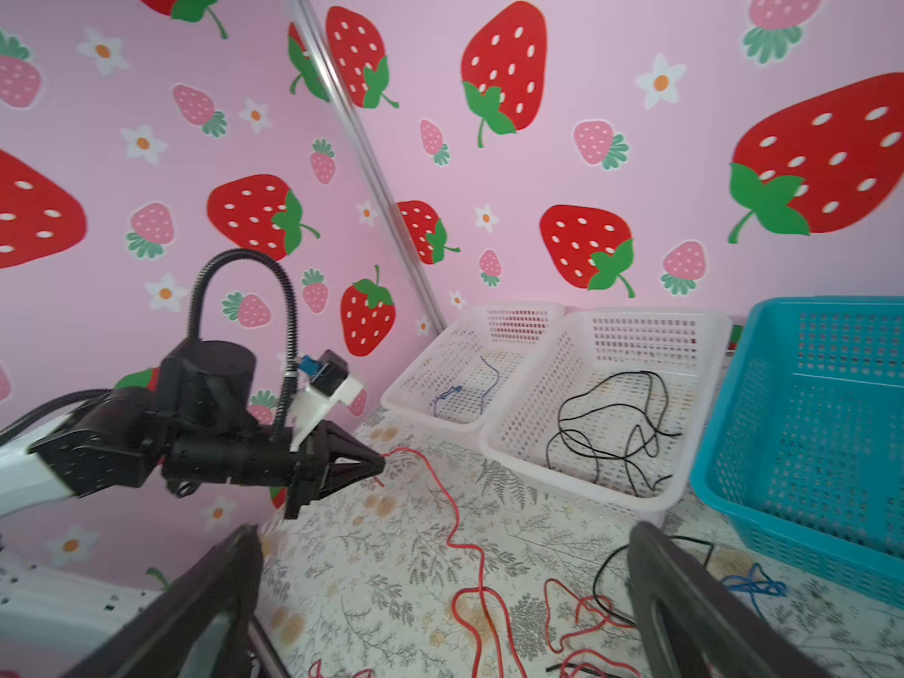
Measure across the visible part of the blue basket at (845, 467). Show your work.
Actual span ~ 32.9 cm
Edges: (842, 298), (842, 585)
Span in the image = 585 - 298 = 287 px
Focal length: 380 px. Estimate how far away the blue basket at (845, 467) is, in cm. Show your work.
Distance = focal length * actual span / span in the image = 380 * 32.9 / 287 = 43.6 cm
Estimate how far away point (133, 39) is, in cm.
63.7
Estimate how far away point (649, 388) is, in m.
0.63
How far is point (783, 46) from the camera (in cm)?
44.1
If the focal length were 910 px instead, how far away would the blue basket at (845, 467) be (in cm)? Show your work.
Distance = focal length * actual span / span in the image = 910 * 32.9 / 287 = 104.3 cm
